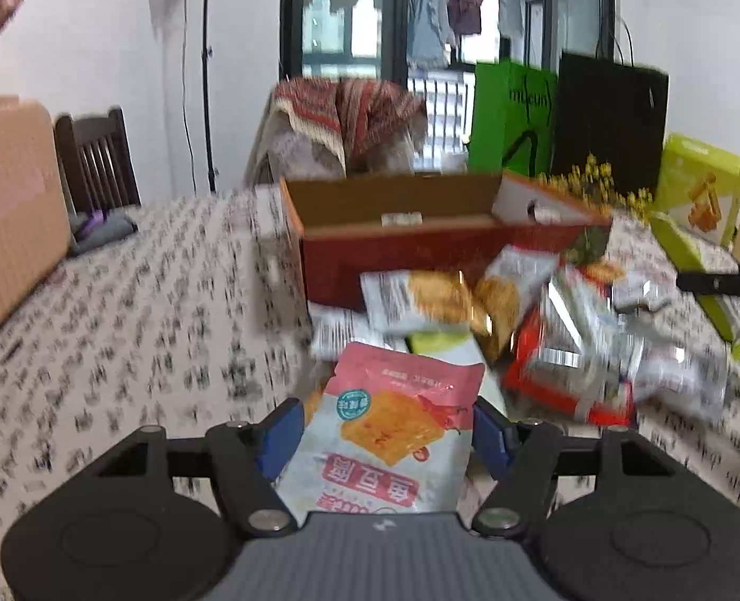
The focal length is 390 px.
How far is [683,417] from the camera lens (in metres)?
0.201

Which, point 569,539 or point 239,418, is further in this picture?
point 239,418

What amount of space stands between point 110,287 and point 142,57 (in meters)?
1.391

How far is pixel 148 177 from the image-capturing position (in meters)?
1.354

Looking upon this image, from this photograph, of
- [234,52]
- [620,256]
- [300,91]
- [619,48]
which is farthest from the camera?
[619,48]

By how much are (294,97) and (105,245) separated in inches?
35.70

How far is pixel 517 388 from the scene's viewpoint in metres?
0.213

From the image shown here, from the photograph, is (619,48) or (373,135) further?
(619,48)

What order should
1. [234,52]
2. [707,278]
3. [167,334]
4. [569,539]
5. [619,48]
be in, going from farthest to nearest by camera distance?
1. [619,48]
2. [234,52]
3. [167,334]
4. [707,278]
5. [569,539]

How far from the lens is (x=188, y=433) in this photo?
0.204 meters

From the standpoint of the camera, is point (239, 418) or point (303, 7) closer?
point (239, 418)

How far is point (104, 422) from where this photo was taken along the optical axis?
0.203 metres

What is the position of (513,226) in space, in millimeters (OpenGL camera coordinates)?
(123, 65, -322)

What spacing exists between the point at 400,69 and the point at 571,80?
153.3cm

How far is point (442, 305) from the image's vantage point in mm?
264

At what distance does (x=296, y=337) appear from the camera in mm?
293

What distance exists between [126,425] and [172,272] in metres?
0.232

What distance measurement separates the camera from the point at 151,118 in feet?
4.473

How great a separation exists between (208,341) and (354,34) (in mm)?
2284

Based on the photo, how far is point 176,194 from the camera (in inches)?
68.26

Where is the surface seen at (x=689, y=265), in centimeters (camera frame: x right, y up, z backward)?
(25.1, 3.0, -23.4)

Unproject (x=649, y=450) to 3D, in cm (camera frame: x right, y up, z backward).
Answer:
(6.6, -3.5, -7.1)

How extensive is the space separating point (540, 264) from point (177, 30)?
1.883m
